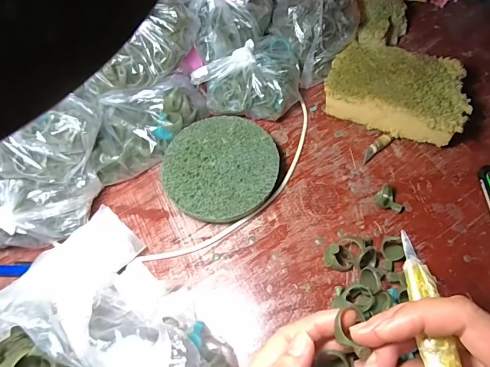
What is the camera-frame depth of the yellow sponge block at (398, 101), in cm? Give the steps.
Opposite edges: (325, 78), (472, 109)
Actual span across the line of sight ~ 16.0 cm
Span in pixels = sqrt((472 - 325)**2 + (109 - 78)**2) = 150 px
Focal length ~ 380 px
Distance from the camera = focal length * actual span / span in pixels = 380 * 16.0 / 150 = 40.5 cm
